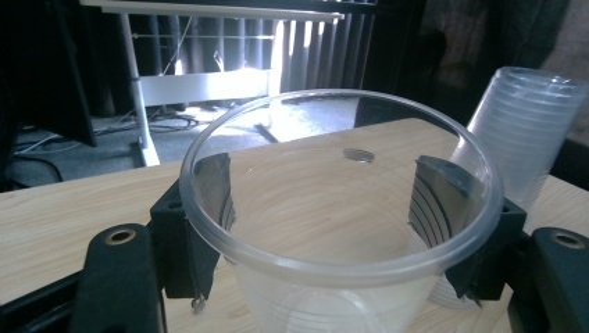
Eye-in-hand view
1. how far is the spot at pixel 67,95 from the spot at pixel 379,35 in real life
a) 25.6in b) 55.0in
b
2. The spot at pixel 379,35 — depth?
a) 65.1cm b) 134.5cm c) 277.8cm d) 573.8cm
b
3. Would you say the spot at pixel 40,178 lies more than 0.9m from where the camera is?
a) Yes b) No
a
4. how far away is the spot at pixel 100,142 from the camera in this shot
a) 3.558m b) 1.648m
b
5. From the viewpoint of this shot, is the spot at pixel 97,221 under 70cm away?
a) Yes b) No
a
